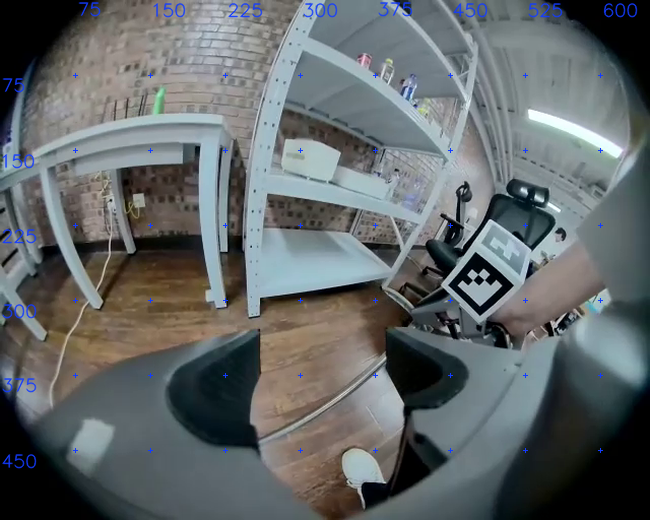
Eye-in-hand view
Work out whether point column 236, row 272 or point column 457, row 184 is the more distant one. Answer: point column 457, row 184
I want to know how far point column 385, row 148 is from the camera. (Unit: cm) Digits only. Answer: 105.7
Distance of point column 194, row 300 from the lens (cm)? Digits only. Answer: 61.8
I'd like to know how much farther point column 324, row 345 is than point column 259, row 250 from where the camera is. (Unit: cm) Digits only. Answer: 15.5
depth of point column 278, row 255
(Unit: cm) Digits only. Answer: 83.0
